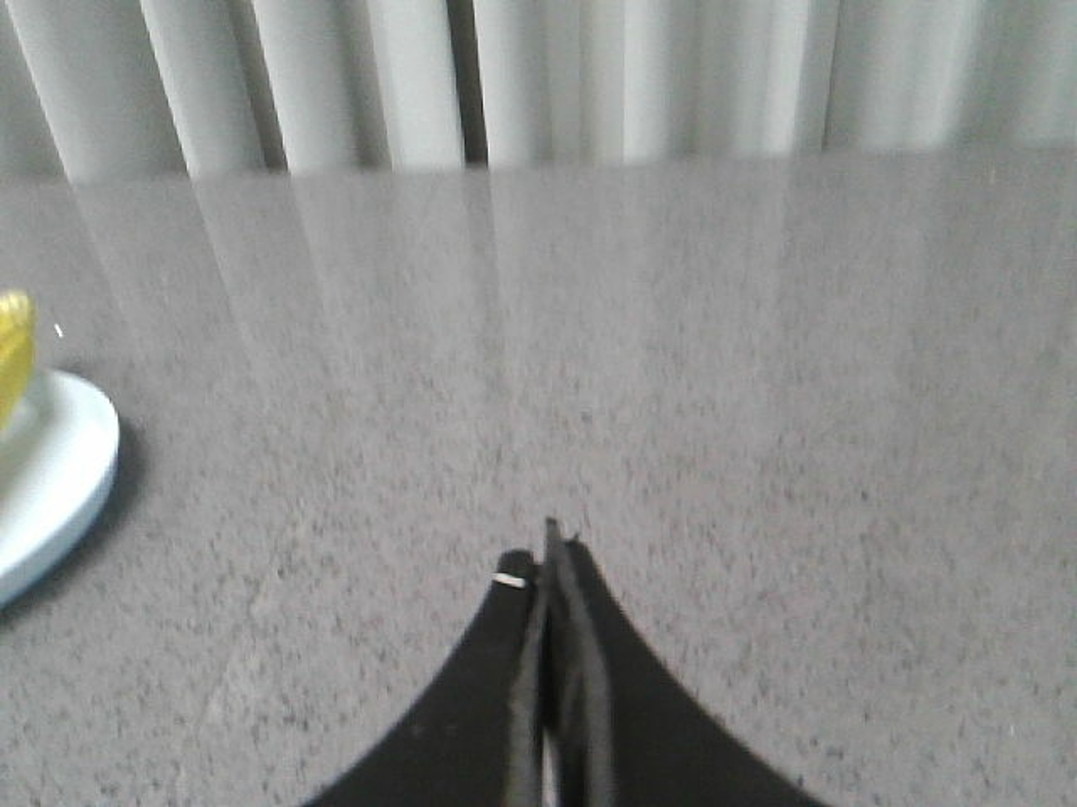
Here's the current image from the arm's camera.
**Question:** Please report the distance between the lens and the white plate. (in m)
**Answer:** 0.389

